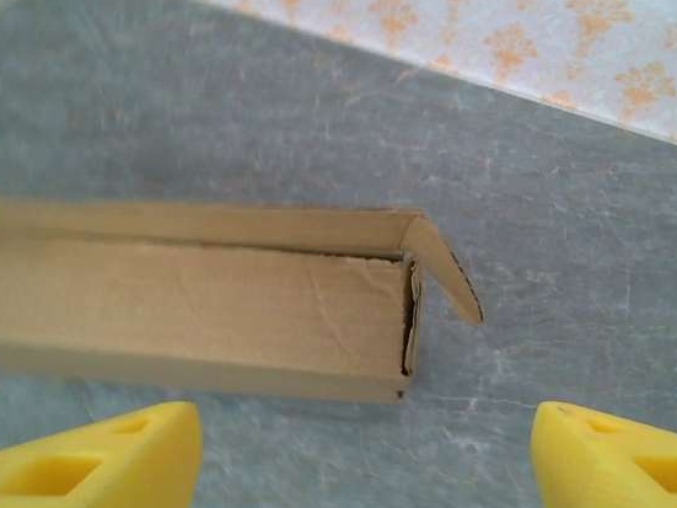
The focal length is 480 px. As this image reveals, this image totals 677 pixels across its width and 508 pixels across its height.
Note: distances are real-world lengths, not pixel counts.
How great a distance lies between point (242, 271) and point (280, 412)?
0.193 metres

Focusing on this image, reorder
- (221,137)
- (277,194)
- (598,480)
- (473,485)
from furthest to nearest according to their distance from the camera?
(221,137), (277,194), (473,485), (598,480)

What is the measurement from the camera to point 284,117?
1.724 feet

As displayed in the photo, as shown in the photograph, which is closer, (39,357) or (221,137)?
(39,357)

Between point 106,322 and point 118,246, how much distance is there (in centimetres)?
3.4

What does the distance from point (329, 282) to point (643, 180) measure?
1.327 ft

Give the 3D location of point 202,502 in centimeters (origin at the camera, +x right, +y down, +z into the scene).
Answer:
(-9.4, 17.2, 34.1)

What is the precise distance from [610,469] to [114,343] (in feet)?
0.631

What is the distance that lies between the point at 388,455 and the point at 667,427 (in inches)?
8.20

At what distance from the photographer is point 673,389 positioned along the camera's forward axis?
0.356 m

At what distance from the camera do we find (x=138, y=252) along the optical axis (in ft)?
0.712

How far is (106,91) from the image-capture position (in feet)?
1.847

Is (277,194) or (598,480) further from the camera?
(277,194)

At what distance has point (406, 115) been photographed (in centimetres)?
51.8

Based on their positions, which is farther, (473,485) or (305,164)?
(305,164)

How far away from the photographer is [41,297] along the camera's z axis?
0.214 meters

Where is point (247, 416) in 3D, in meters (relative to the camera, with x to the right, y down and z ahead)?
(-0.068, 0.122, 0.368)

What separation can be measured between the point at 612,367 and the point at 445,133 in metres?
0.275

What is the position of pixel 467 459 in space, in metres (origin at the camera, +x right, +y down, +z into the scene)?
(0.093, 0.147, 0.342)

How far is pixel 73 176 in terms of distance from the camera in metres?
0.500

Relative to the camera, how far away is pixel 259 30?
608mm

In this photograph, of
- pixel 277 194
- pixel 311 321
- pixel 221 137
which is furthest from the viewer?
pixel 221 137

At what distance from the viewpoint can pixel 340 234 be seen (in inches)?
7.85
